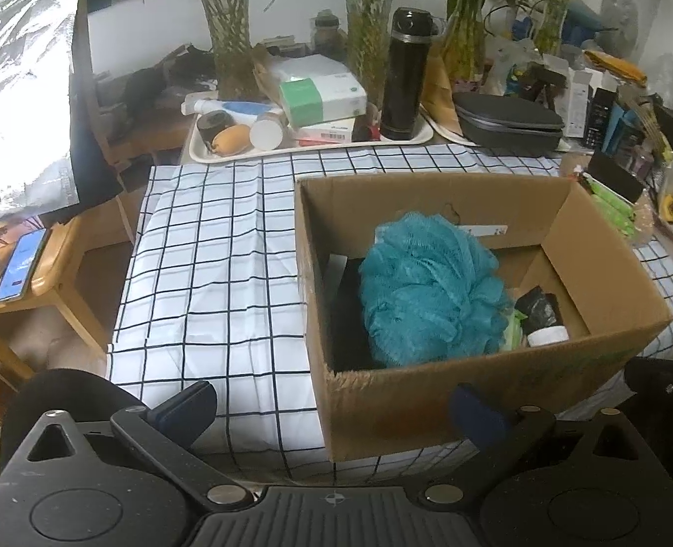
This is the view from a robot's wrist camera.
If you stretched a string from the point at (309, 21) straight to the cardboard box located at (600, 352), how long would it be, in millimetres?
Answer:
1186 millimetres
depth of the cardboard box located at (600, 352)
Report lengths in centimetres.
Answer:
19.3 centimetres
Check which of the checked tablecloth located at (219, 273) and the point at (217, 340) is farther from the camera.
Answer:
The checked tablecloth located at (219, 273)
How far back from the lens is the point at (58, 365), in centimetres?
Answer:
78.6 centimetres
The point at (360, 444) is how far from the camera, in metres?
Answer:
0.240 metres
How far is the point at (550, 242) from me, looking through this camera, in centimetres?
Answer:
33.1 centimetres
